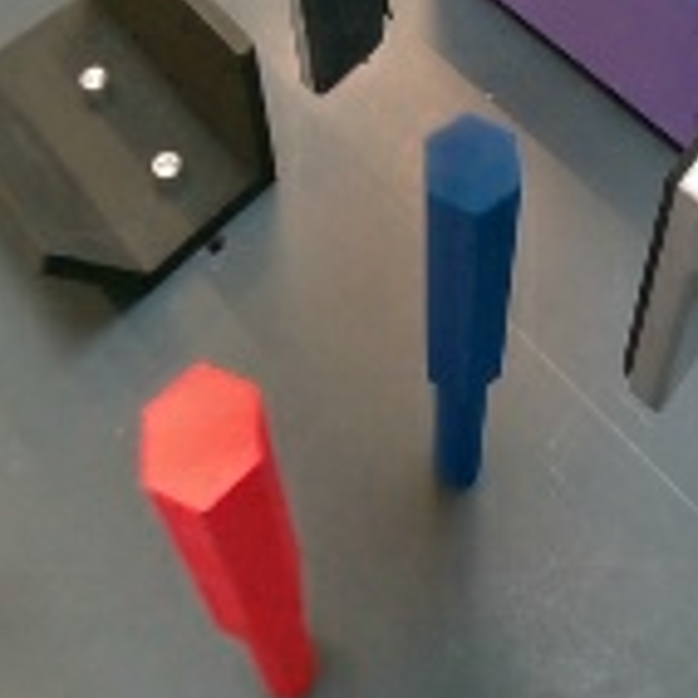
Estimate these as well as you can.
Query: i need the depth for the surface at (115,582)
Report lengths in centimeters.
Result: 23.5 centimeters
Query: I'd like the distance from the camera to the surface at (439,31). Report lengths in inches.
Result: 12.9 inches
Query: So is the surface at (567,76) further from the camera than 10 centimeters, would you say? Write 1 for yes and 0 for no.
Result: 1
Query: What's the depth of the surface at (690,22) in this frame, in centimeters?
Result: 25.6 centimeters
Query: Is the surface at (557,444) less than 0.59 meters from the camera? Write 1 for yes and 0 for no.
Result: 1
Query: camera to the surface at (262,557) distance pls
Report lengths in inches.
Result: 6.0 inches
